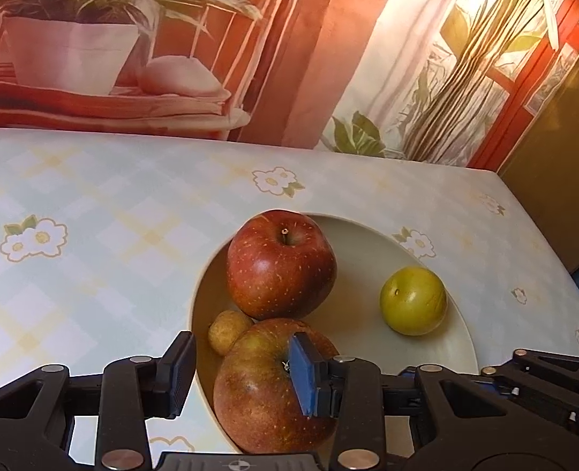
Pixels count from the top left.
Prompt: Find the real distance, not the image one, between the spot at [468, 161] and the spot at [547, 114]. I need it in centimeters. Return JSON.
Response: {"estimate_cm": 19}

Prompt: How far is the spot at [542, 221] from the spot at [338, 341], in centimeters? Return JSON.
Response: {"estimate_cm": 67}

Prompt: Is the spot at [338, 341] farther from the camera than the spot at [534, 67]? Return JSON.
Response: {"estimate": false}

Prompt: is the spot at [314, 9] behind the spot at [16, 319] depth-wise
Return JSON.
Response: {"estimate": true}

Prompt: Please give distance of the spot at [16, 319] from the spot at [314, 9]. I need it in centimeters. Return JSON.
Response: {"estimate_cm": 40}

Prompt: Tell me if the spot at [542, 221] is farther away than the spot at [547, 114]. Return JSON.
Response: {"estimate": true}

